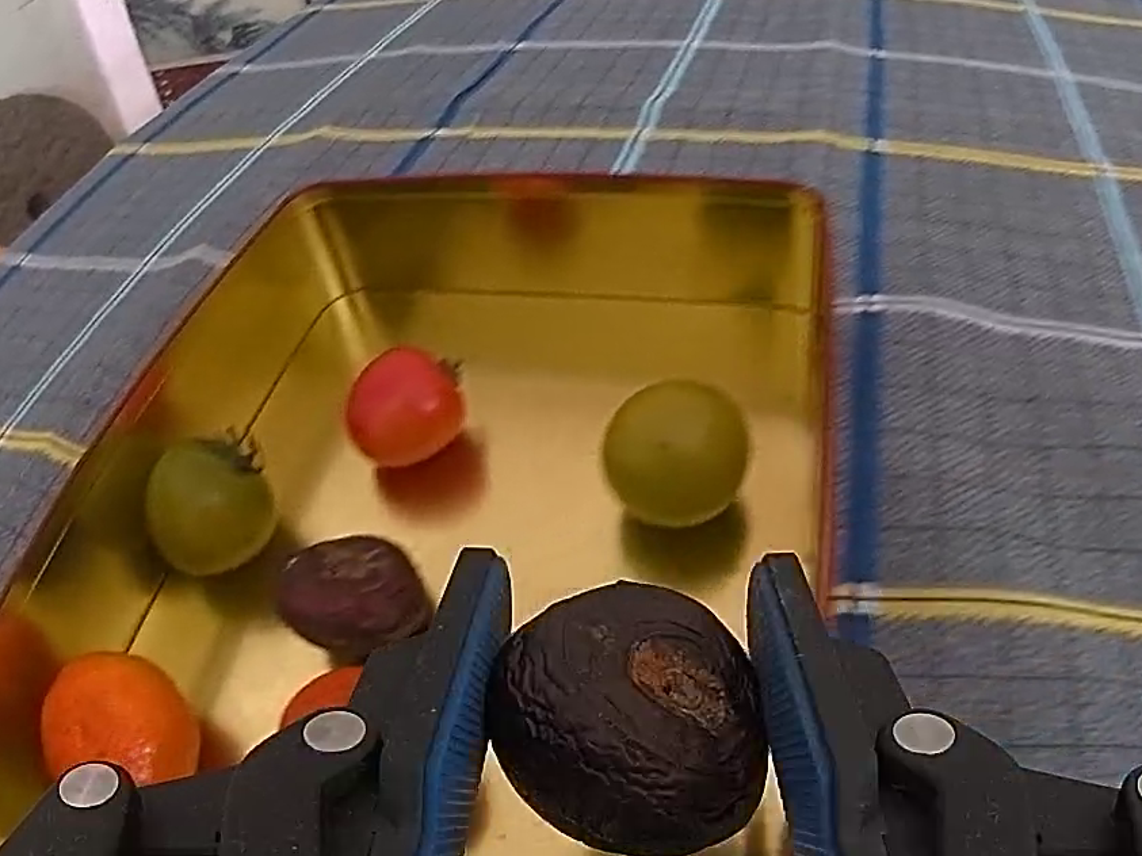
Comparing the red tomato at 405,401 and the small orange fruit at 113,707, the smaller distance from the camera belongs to the small orange fruit.
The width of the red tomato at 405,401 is 33 millimetres.
